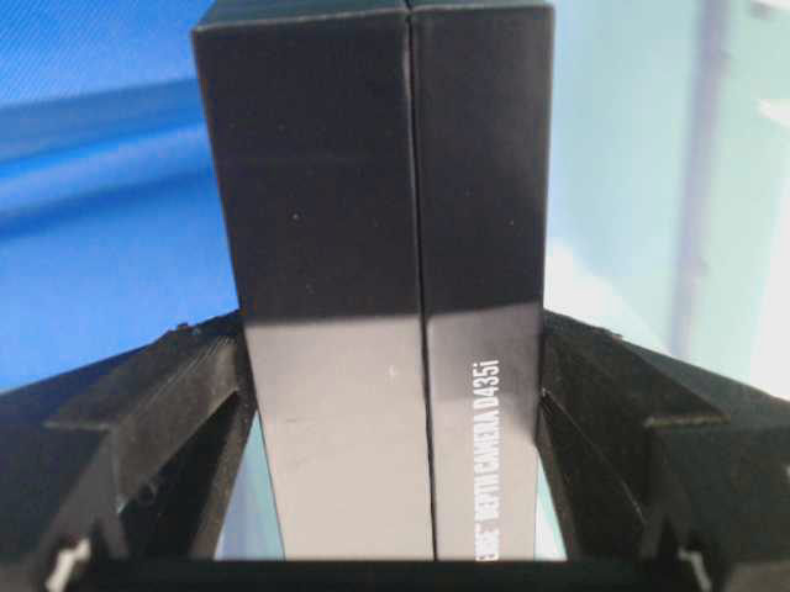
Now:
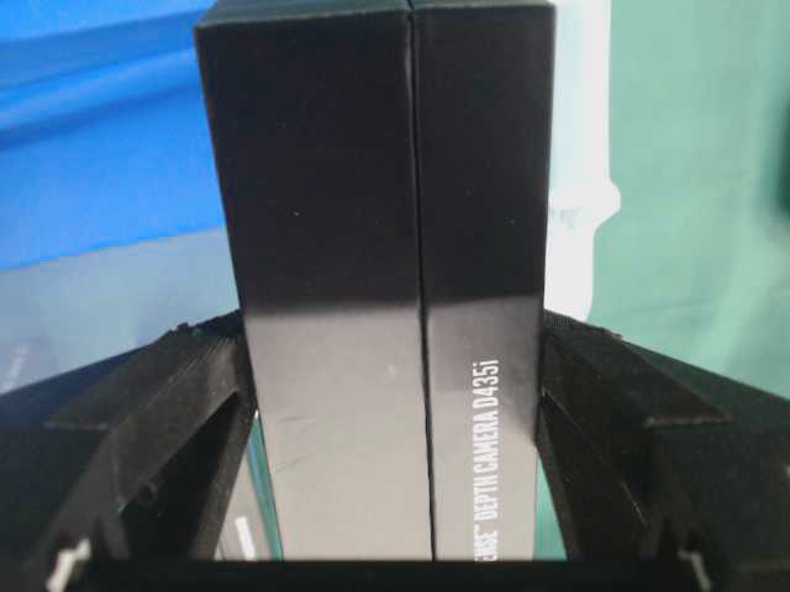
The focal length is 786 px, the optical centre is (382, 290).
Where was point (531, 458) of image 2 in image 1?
moved
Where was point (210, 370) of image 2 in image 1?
on the gripper
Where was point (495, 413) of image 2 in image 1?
moved
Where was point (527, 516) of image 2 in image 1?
moved
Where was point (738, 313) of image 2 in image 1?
out of view
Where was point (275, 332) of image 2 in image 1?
moved
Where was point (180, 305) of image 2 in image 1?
hidden
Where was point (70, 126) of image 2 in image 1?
[41, 209]
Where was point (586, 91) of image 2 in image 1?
out of view
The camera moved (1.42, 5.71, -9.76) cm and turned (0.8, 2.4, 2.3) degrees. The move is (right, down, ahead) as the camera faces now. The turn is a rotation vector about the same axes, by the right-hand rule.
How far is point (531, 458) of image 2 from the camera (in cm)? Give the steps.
Match in image 1: it moved, so can't triangulate
Depth: about 14.1 cm
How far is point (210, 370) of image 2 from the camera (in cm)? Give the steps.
Match in image 1: it moves with the camera, so can't triangulate
Depth: about 12.9 cm
